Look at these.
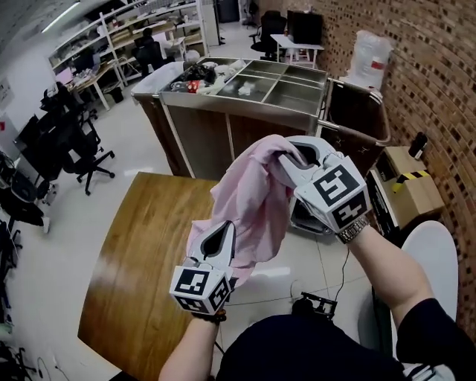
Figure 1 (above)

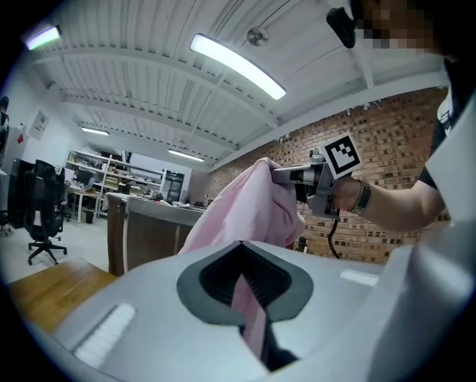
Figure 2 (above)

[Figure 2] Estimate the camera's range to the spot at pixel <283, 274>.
5.4 centimeters.
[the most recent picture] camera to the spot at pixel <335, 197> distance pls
15.1 centimeters.
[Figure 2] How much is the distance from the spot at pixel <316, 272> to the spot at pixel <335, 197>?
15.5 centimeters.
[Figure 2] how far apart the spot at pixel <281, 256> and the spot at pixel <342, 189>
15.6 centimeters.
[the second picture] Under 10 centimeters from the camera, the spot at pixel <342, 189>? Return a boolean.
False
